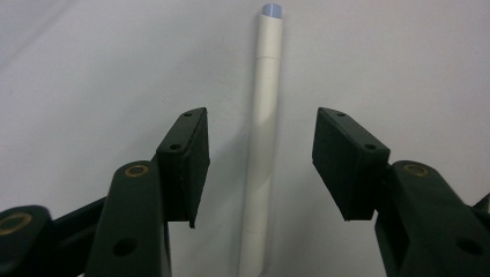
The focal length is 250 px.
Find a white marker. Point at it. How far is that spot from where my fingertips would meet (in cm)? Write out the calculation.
Where the fingertips would meet: pixel (256, 127), depth ≈ 10.8 cm
White marker: pixel (262, 144), depth ≈ 13.6 cm
Ahead = object depth − fingertip depth = 13.6 − 10.8 = 2.8 cm
Right of the fingertips ≈ 0.5 cm
Down from the fingertips ≈ 0.8 cm
Total distance = √(ahead² + right² + down²) = √(2.8² + 0.5² + 0.8²) = 3.0 cm
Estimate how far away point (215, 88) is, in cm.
14.3
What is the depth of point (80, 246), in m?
0.066
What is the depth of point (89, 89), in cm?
14.3
